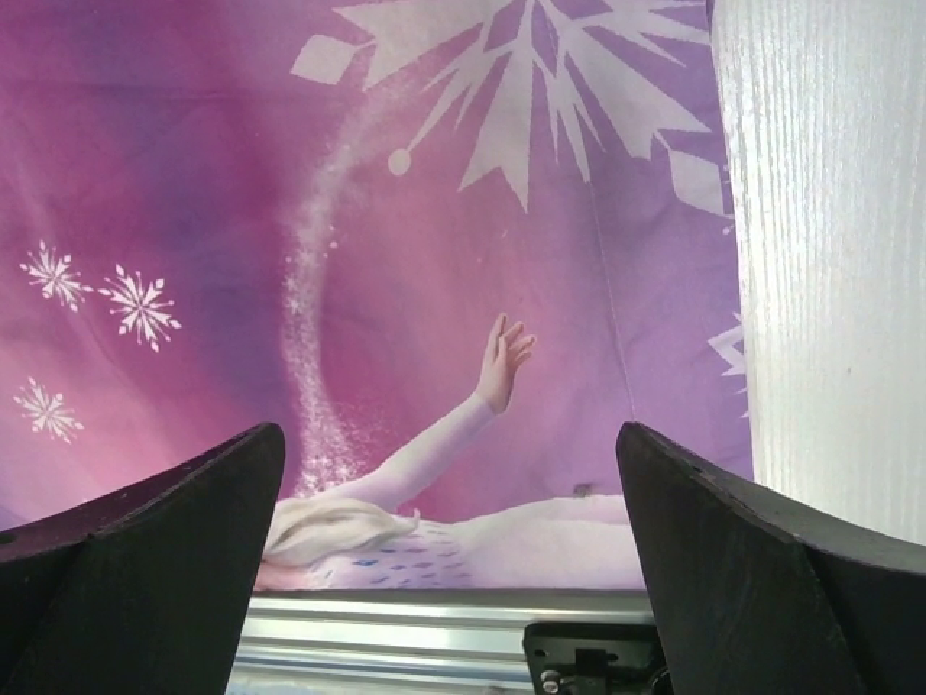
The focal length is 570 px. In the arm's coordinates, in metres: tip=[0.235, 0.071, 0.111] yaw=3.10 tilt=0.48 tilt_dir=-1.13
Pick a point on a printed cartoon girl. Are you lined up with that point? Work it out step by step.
Printed cartoon girl: pixel (333, 539)
Where the gripper would land: (505, 300)
Error right in the image ≈ -0.093 m
Error up in the image ≈ -0.159 m
Image right, in the arm's axes = (cos(yaw), sin(yaw)) = (cos(3.10), sin(3.10)) = (-0.999, 0.042)
Image up, in the arm's axes = (-sin(yaw), cos(yaw)) = (-0.042, -0.999)
Move = error right × image right + error up × image up = -0.093 × (-0.999, 0.042) + (-0.159) × (-0.042, -0.999) = (0.100, 0.155) m
Target = tip + move = (0.235, 0.071) + (0.100, 0.155) = (0.335, 0.226) m
Length of the move = √(0.100² + 0.155²) = 0.184 m
Lined up (within 0.02 m)? 0.184 ≥ 0.02, so no
